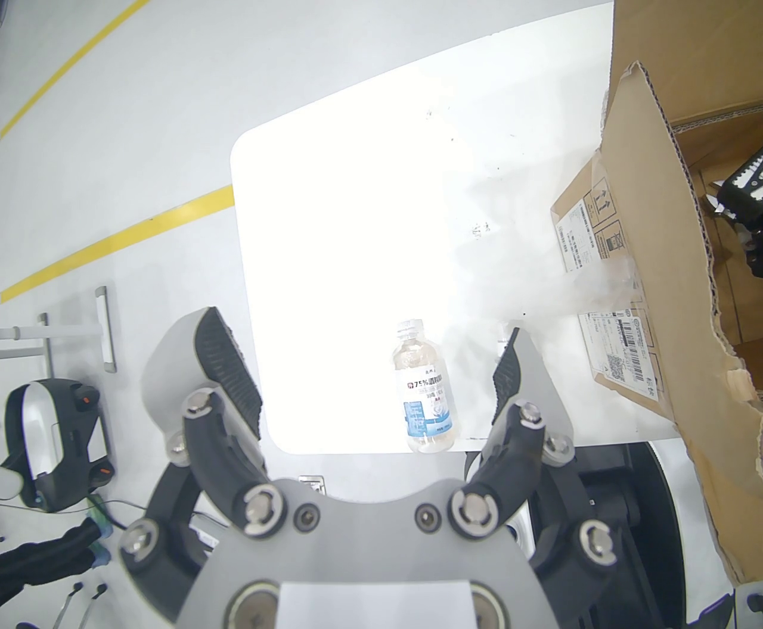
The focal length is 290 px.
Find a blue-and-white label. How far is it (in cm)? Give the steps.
Position in the image: (421, 394)
Edge pixels: (416, 367), (431, 436)
Size in the image = √((431 - 416)² + (436 - 367)²) = 71 px
Real size ≈ 9.0 cm
Distance from the camera = focal length × real size / size in the image = 290 × 9.0 / 71 = 36.8 cm
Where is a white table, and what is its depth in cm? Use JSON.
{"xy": [357, 209], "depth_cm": 45.6}
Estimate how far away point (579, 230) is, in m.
0.299
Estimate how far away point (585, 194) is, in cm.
26.6
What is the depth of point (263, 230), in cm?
50.9
